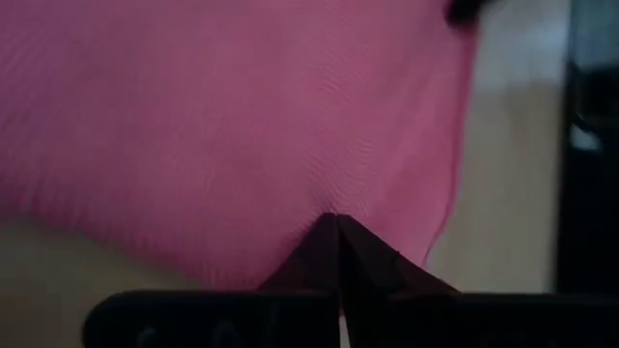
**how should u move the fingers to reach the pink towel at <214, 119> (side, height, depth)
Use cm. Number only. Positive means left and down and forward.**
3.7, -4.1, -1.0

